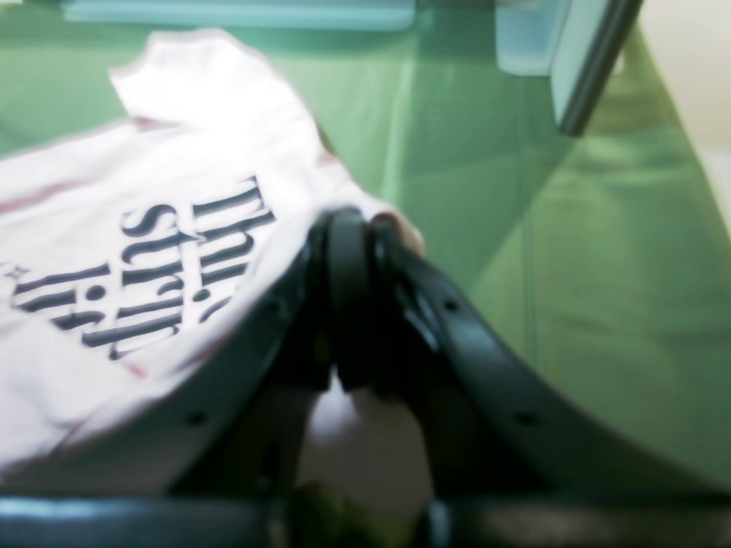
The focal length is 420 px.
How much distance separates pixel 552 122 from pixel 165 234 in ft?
1.35

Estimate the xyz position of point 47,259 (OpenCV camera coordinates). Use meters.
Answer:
(-0.281, -0.013, 0.366)

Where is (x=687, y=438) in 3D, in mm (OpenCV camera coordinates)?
(217, 111, 278)

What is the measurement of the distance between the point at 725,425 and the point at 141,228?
485 millimetres

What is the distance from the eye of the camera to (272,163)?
16.60 inches

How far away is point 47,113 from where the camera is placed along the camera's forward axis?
492 millimetres

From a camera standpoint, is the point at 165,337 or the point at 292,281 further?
the point at 165,337

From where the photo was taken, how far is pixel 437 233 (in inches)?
14.90

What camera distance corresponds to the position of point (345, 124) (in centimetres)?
46.2

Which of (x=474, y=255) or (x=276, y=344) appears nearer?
(x=276, y=344)

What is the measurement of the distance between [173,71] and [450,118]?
1.087ft

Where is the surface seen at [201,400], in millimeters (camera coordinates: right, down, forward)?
(-24, 19, 61)

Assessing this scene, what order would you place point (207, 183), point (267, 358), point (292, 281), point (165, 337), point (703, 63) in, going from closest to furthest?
point (267, 358), point (292, 281), point (165, 337), point (207, 183), point (703, 63)

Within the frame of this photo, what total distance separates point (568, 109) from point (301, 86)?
0.30 meters

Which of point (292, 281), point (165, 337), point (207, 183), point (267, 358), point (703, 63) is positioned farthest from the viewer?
point (703, 63)

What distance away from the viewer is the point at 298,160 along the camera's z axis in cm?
41.5

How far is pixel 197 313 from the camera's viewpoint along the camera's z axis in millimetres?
333

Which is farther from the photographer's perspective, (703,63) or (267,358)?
(703,63)

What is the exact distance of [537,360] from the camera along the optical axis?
1.023 ft

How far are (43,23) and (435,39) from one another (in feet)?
1.89

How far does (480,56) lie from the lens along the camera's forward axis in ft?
1.73

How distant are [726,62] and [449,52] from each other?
0.33 m

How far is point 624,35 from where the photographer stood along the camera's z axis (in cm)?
35.9
